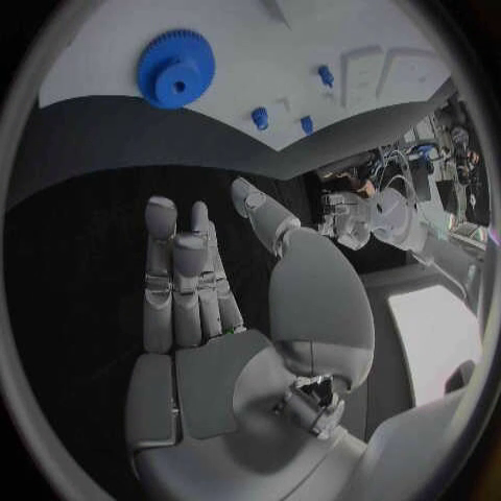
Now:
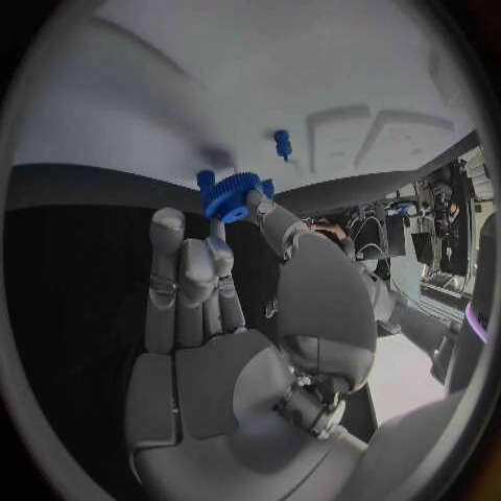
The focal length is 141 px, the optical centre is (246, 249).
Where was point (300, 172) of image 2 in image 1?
[335, 107]
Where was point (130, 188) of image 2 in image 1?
[188, 135]
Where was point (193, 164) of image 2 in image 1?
[254, 100]
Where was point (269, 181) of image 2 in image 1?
[308, 117]
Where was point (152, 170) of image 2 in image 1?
[218, 107]
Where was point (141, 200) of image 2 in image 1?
[191, 154]
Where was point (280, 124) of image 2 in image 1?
[323, 62]
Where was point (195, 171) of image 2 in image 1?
[253, 108]
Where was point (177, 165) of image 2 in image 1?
[241, 101]
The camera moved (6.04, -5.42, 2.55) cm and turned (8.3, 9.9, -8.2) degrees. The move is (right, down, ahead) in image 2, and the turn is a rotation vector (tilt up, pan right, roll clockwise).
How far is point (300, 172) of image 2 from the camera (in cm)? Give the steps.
In image 1: (335, 107)
Lens distortion: too large to triangulate
Depth by eye ≈ 19.0 cm
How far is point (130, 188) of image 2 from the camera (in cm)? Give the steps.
In image 1: (188, 135)
Lens distortion: too large to triangulate
Depth by eye ≈ 14.4 cm
